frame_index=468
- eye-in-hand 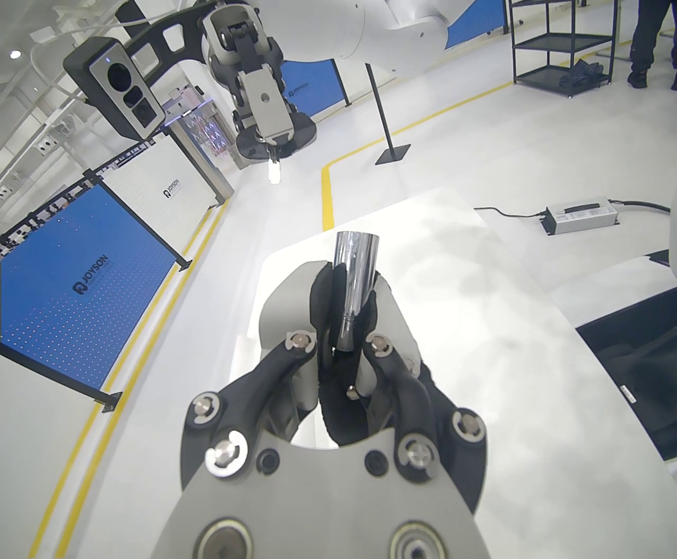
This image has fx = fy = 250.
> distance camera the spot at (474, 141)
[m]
1.98
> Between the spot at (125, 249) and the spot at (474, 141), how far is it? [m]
3.12
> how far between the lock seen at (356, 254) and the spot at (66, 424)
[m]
2.48
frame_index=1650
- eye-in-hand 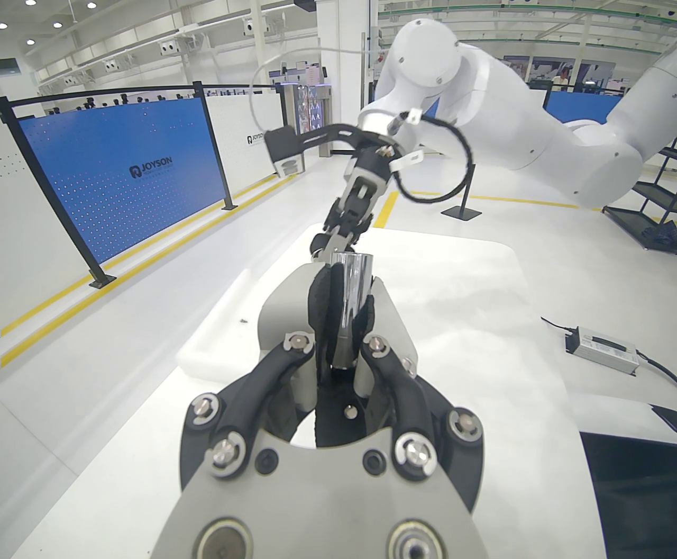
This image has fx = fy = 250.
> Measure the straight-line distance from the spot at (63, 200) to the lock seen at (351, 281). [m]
2.25
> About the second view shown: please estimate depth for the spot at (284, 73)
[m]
4.14
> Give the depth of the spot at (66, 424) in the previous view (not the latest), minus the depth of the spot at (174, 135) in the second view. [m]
-0.53
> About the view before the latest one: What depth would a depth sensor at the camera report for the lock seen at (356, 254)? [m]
0.11
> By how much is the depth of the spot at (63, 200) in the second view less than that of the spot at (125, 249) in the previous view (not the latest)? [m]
0.69
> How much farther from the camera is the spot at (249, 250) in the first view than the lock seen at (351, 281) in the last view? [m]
2.28
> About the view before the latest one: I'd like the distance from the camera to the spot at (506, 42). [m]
3.21
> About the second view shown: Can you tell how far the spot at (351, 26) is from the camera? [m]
3.70
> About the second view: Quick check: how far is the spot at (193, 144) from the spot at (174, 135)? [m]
0.20
